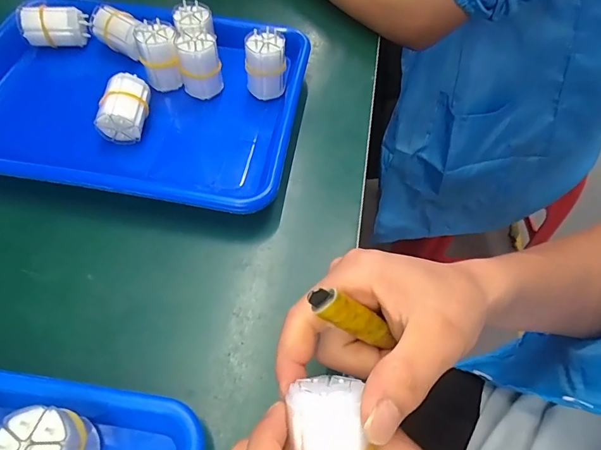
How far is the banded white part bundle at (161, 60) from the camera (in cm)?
41.6
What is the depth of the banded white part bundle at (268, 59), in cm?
41.5
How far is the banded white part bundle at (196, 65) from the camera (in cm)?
41.3
